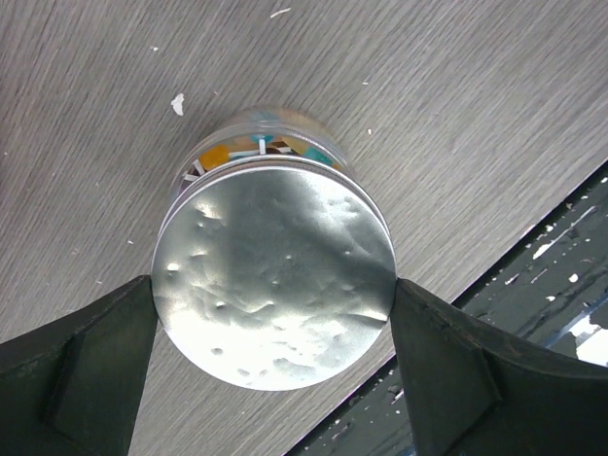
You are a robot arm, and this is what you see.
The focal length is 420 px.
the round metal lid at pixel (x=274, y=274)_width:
3.1 in.
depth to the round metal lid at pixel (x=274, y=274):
5.4 in.
